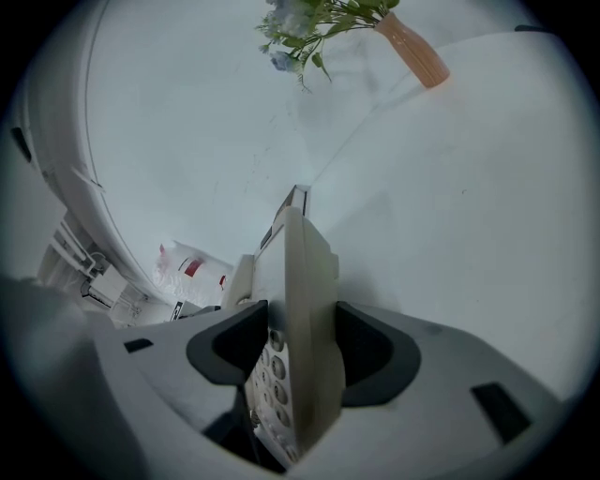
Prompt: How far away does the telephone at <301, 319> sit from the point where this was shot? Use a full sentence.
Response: The telephone at <301, 319> lies at roughly 72mm from the camera.

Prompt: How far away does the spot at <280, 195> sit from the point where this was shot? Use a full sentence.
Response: The spot at <280, 195> lies at roughly 490mm from the camera.

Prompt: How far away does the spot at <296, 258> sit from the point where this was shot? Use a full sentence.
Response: The spot at <296, 258> lies at roughly 89mm from the camera.

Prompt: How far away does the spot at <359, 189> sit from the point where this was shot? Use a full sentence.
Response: The spot at <359, 189> lies at roughly 206mm from the camera.

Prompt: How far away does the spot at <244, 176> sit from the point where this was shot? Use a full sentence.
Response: The spot at <244, 176> lies at roughly 446mm from the camera.

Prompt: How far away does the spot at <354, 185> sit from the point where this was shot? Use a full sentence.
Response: The spot at <354, 185> lies at roughly 224mm from the camera.

